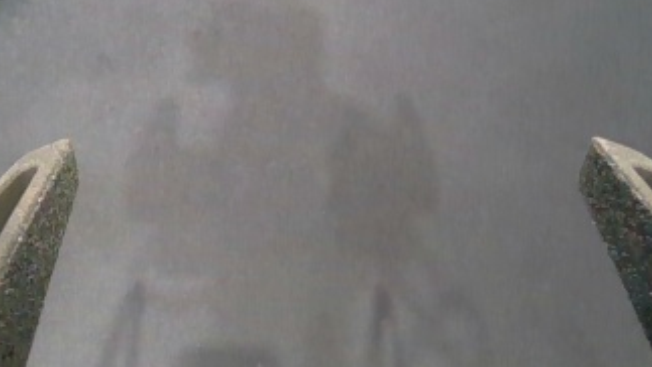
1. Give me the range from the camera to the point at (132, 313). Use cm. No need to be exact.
26 cm from the camera.
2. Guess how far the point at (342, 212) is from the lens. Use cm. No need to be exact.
The point at (342, 212) sits about 28 cm away.
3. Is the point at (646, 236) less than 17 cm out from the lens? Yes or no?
yes
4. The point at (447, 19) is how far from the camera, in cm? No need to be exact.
Approximately 31 cm.
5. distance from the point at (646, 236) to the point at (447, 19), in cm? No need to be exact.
Straight line: 22 cm.
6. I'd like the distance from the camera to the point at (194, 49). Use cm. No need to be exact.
The camera is 29 cm from the point at (194, 49).
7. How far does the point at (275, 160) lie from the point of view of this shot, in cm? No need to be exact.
The camera is 28 cm from the point at (275, 160).
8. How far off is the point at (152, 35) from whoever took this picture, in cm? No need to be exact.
Roughly 28 cm.
